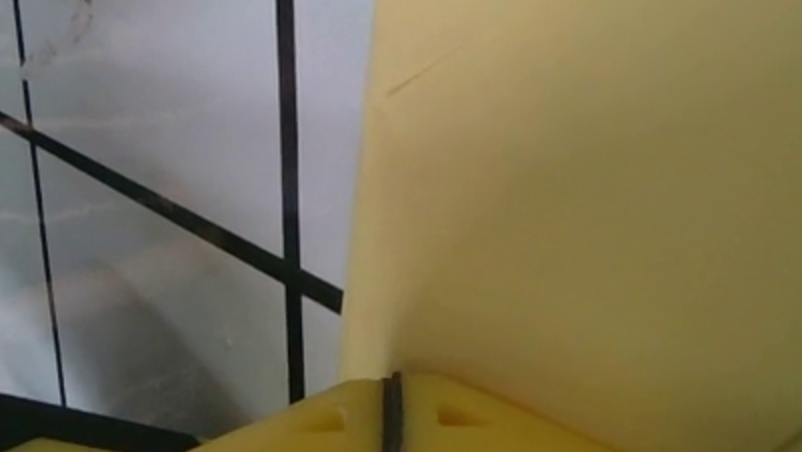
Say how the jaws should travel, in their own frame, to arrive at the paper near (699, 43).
2.3 centimeters to the right, 5.1 centimeters up, 0.9 centimeters back
